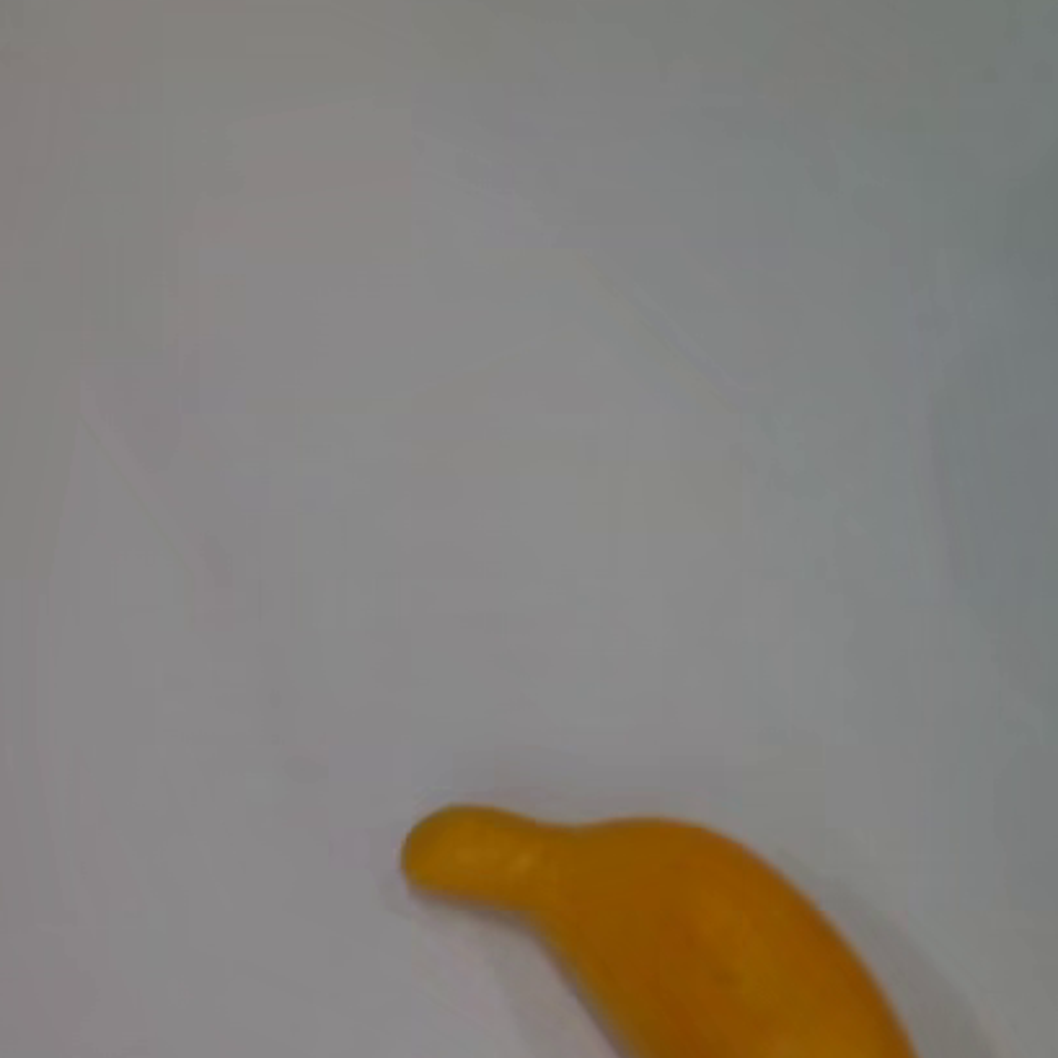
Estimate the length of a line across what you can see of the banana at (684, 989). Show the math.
Real size ≈ 3.5 cm
Edge pixels: (626, 1048), (789, 884)
Apparent size = √((789 - 626)² + (1048 - 884)²) = 231 px
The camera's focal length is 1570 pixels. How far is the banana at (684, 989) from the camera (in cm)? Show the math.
Distance from the camera = focal length · real size / apparent size = 1570 · 3.5 / 231 = 23.8 cm
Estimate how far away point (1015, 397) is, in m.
0.320
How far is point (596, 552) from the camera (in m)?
0.310
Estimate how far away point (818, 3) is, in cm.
40.4
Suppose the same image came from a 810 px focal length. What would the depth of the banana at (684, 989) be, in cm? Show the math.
Distance from the camera = focal length · real size / apparent size = 810 · 3.5 / 231 = 12.3 cm
